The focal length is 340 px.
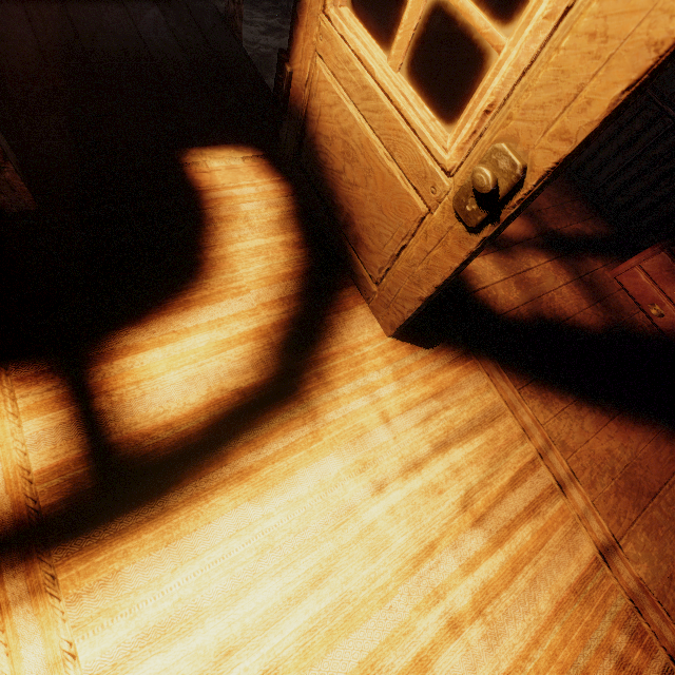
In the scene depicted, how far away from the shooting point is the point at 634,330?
2832 millimetres

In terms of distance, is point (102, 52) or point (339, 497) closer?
point (339, 497)

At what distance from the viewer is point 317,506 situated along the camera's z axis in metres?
1.55

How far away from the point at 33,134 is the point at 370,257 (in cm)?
213

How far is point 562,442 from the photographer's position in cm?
214

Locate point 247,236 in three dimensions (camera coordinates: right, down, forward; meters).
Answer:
(-0.56, -0.62, 2.09)

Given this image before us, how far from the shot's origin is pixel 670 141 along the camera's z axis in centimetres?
296

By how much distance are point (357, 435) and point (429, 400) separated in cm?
50

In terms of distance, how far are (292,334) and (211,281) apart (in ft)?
1.80

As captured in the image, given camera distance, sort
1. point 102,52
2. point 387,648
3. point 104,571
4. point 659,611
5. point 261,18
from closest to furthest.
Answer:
point 104,571 < point 387,648 < point 659,611 < point 102,52 < point 261,18

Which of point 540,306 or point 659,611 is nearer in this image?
point 659,611

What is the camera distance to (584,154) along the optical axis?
351 centimetres

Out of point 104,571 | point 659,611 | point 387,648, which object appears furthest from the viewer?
point 659,611

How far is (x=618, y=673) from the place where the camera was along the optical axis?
1.61m

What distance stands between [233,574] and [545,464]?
1.78 metres

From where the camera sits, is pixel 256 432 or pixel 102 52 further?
pixel 102 52

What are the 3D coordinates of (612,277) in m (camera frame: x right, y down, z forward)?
(2.50, -0.54, 3.07)

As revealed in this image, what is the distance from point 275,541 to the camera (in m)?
1.44

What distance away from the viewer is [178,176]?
2.18 m

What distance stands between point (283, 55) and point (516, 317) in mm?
2271

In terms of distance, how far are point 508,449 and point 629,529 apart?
89cm

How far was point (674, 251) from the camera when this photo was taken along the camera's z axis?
2654 millimetres

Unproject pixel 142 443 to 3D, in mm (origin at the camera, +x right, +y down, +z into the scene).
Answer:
(-846, 461, 1467)
